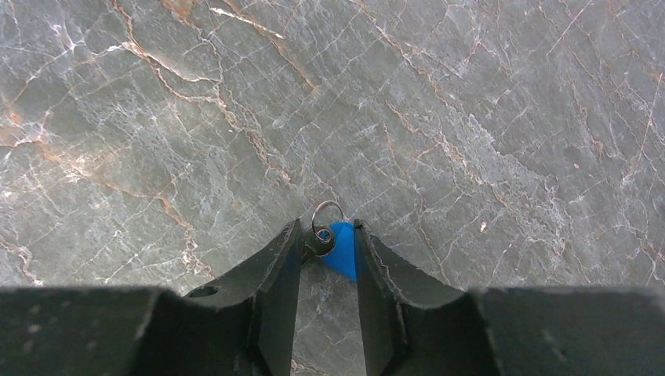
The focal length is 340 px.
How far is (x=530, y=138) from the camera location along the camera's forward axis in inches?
7.56

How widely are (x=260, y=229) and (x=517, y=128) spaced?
15.1 cm

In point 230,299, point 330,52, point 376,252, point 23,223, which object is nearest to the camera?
point 230,299

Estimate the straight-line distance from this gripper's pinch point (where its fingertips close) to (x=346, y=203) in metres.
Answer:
0.018

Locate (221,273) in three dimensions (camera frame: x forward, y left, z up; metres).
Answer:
(0.146, 0.047, -0.037)

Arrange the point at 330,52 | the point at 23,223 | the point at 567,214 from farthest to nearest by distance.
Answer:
the point at 567,214
the point at 330,52
the point at 23,223

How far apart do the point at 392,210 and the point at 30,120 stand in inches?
6.17

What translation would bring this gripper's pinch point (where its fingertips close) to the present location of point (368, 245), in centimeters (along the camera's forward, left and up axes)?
(-3.9, -1.4, -0.2)

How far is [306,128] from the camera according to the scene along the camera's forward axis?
159 millimetres

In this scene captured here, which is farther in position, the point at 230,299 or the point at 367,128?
the point at 367,128

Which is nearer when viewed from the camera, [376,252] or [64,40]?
[376,252]

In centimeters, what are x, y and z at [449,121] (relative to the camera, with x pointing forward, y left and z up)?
(17.9, -6.3, 3.6)

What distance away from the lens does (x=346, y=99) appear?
165mm

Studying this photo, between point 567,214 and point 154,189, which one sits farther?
point 567,214

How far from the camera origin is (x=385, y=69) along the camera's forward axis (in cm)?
17.1

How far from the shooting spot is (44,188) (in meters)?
0.131

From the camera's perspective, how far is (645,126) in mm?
216

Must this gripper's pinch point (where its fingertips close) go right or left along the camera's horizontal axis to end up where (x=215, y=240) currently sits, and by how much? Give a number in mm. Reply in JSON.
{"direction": "left", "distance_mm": 48}

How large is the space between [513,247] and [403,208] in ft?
0.229

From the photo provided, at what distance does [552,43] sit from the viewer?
0.654 feet

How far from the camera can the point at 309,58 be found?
0.528ft

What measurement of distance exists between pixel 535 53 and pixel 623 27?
0.243ft

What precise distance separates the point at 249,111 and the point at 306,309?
94 mm

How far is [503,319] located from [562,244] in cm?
20.2

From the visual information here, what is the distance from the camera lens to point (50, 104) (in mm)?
133

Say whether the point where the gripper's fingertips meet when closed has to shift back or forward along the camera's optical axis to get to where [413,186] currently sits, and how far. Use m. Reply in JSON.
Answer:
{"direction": "forward", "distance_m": 0.022}

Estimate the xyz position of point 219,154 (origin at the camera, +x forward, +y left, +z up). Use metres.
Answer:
(0.148, 0.049, 0.015)
